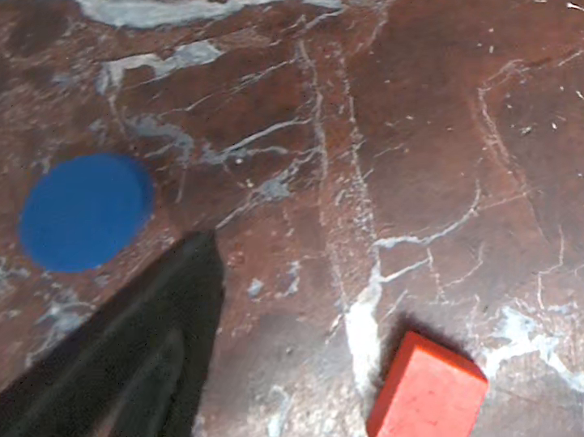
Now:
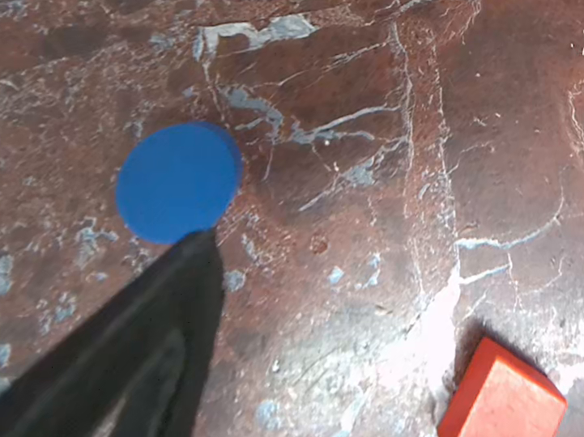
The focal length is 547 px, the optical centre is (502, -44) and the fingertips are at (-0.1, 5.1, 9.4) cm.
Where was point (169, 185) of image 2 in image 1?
[76, 218]
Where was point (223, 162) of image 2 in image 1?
[131, 190]
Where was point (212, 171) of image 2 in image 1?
[120, 199]
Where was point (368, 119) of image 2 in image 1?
[280, 134]
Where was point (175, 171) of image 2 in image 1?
[81, 204]
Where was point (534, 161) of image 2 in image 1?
[448, 158]
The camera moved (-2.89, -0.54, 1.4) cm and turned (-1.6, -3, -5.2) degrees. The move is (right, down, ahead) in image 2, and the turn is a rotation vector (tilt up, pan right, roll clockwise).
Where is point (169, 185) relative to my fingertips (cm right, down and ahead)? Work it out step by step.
Same point in image 1: (76, 218)
Lens distortion: small
Corrected for the turn = (76, 218) rotated by (1.6, 3, 5.2) degrees = (105, 154)
Disparity in x = 105 − 169 = -64 px
Pixels from centre = 105 − 502 = -397 px
Depth = (focal length × move right − pixels from centre × move ahead) / disparity = (547 × (-2.89) − (-397) × 1.4) / (-64) = (-1580.83 − (-555.8)) / (-64) = -1025.03 / (-64) = 16.0 cm
Right of the camera ≈ -9.8 cm
Down from the camera ≈ 6.2 cm
Offset = (right, down, depth) − fingertips = (-9.8, 6.2, 16.0) − (-0.1, 5.1, 9.4) = (-9.7, 1.1, 6.6) cm
Would closing now pinch that exact spot? no
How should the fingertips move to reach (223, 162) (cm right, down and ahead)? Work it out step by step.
Same point in image 1: (131, 190)
Lens distortion: small
Corrected for the turn = (131, 190) rotated by (1.6, 3, 5.2) degrees = (157, 133)
Disparity in x = 157 − 223 = -66 px
Pixels from centre = 157 − 502 = -345 px
Depth = (focal length × move right − pixels from centre × move ahead) / disparity = (547 × (-2.89) − (-345) × 1.4) / (-66) = (-1580.83 − (-483)) / (-66) = -1097.83 / (-66) = 16.6 cm
Right of the camera ≈ -8.5 cm
Down from the camera ≈ 5.9 cm
Offset = (right, down, depth) − fingertips = (-8.5, 5.9, 16.6) − (-0.1, 5.1, 9.4) = (-8.4, 0.8, 7.2) cm
Would closing now pinch that exact spot? no
